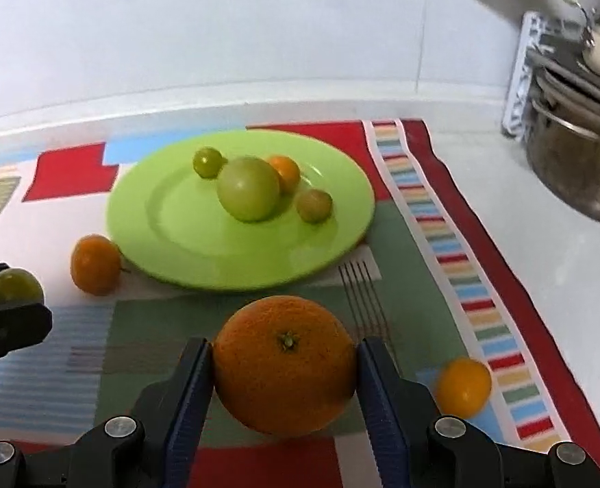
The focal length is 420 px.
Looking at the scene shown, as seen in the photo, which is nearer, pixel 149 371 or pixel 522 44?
pixel 149 371

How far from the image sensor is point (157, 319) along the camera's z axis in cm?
26.5

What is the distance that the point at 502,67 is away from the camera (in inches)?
17.82

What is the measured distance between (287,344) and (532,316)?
0.780ft

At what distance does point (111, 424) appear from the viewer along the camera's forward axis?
75mm

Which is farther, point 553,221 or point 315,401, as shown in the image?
point 553,221

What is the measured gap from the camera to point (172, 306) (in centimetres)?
27.4

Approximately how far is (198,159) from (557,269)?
333 mm

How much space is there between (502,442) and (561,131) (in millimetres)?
307

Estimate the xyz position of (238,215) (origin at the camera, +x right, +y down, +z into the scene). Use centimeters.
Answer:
(-4.8, -2.2, 32.4)

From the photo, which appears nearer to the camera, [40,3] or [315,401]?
[315,401]

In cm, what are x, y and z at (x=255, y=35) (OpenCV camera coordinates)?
(-4.5, -21.6, 40.0)

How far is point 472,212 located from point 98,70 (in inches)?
16.11

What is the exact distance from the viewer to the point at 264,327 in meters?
0.110

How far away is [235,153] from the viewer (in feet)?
1.332

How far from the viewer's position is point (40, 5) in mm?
329

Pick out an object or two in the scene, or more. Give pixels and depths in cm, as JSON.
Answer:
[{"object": "small orange", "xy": [464, 386], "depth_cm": 20.3}]

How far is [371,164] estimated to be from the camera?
41.5 cm
